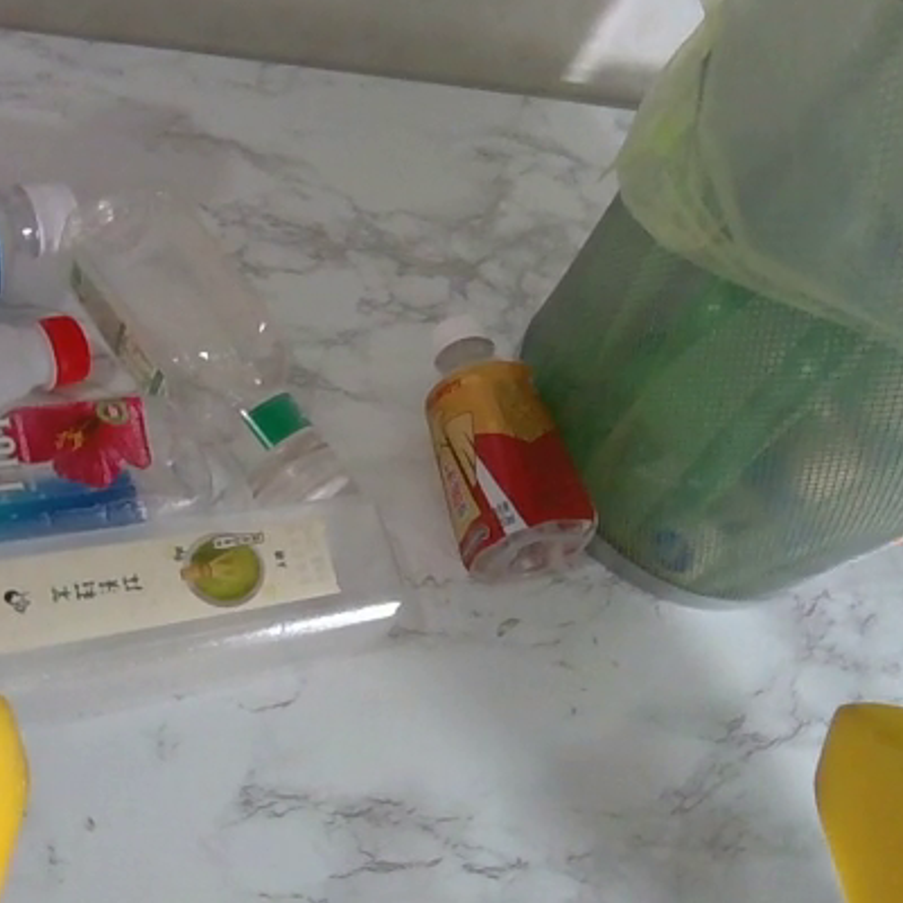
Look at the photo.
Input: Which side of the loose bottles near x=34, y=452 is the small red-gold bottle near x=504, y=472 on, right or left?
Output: right
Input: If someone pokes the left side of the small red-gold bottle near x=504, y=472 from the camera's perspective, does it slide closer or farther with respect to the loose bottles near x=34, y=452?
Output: farther
